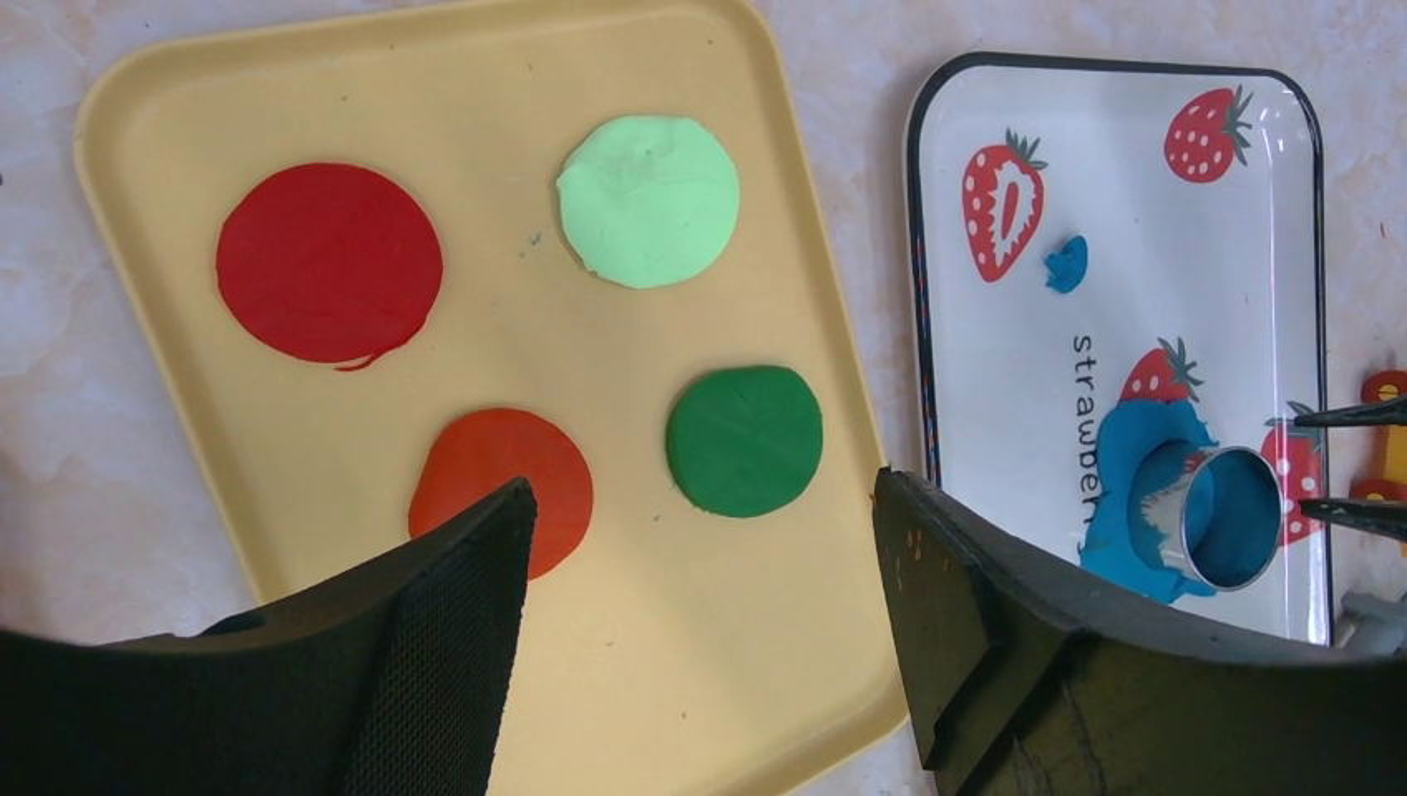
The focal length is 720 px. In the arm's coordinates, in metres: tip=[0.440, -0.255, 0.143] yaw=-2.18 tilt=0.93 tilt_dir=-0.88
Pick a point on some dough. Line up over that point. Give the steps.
Dough: at (647, 183)
Going straight down, the gripper lands at: (604, 455)
Offset right in the image ≈ 0.012 m
Offset up in the image ≈ 0.098 m
Image right, in the arm's axes = (cos(yaw), sin(yaw)) = (cos(-2.18), sin(-2.18)) = (-0.572, -0.820)
Image up, in the arm's axes = (-sin(yaw), cos(yaw)) = (0.820, -0.572)
Move = offset right × image right + offset up × image up = 0.012 × (-0.572, -0.820) + 0.098 × (0.820, -0.572) = (0.073, -0.066) m
Goal = tip + move = (0.440, -0.255) + (0.073, -0.066) = (0.513, -0.321) m
Distance to move = √(0.073² + (-0.066)²) = 0.098 m
Lined up already (within 0.02 m)? 0.098 ≥ 0.02, so no
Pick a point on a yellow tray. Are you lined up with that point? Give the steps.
Yellow tray: at (705, 675)
Going straight down, the gripper lands at: (604, 455)
Offset right in the image ≈ 0.042 m
Offset up in the image ≈ -0.088 m
Image right, in the arm's axes = (cos(yaw), sin(yaw)) = (cos(-2.18), sin(-2.18)) = (-0.572, -0.820)
Image up, in the arm's axes = (-sin(yaw), cos(yaw)) = (0.820, -0.572)
Move = offset right × image right + offset up × image up = 0.042 × (-0.572, -0.820) + (-0.088) × (0.820, -0.572) = (-0.096, 0.016) m
Goal = tip + move = (0.440, -0.255) + (-0.096, 0.016) = (0.344, -0.239) m
Distance to move = √((-0.096)² + 0.016²) = 0.097 m
Lined up (within 0.02 m)? 0.097 ≥ 0.02, so no
